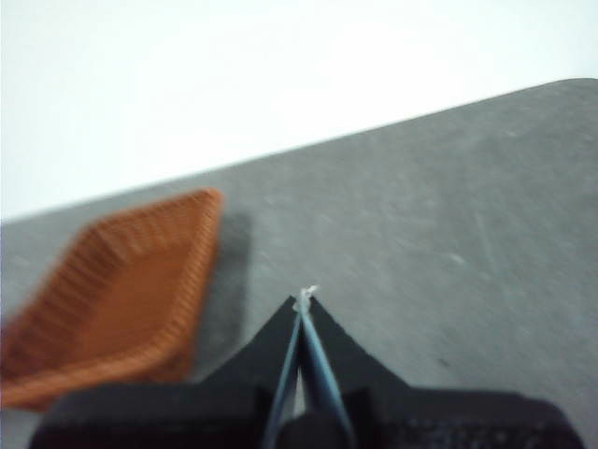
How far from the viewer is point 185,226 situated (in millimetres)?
547

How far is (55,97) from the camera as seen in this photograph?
26.87 inches

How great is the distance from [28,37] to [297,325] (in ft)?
2.41

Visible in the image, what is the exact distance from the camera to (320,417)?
0.07 meters

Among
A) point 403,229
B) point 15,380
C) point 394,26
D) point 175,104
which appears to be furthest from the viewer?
point 175,104

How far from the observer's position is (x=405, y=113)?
0.71 metres

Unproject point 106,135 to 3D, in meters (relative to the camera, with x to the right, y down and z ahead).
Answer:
(-0.341, -0.150, 0.722)

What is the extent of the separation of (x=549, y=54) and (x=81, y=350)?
0.76 metres

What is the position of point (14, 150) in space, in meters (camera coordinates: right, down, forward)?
(-0.505, -0.126, 0.731)

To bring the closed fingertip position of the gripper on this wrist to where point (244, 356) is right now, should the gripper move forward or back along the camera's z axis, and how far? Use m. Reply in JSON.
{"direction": "back", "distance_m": 0.045}

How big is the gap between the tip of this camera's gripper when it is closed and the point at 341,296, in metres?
0.27

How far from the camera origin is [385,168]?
59.7 cm

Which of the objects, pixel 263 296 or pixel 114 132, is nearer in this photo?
pixel 263 296

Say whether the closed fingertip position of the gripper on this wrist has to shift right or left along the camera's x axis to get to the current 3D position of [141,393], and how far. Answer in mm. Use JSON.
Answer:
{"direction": "left", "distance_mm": 22}

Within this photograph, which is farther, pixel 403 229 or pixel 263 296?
pixel 403 229

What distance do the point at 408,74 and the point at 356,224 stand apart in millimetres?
318

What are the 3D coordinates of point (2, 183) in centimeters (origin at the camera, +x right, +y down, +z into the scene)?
(-55.1, -7.1, 76.6)

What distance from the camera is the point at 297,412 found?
0.998 ft

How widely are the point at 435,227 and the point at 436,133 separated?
0.26 m

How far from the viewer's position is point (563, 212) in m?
0.42

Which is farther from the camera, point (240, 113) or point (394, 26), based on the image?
point (240, 113)

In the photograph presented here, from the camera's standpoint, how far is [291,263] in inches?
18.39

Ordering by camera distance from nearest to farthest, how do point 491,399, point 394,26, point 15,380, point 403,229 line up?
point 491,399
point 15,380
point 403,229
point 394,26

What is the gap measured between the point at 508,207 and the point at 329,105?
0.36 metres

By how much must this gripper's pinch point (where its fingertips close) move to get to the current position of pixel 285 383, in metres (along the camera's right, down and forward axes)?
(-0.004, 0.008, -0.043)

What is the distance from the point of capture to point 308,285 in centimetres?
42.6

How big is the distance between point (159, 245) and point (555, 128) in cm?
55.1
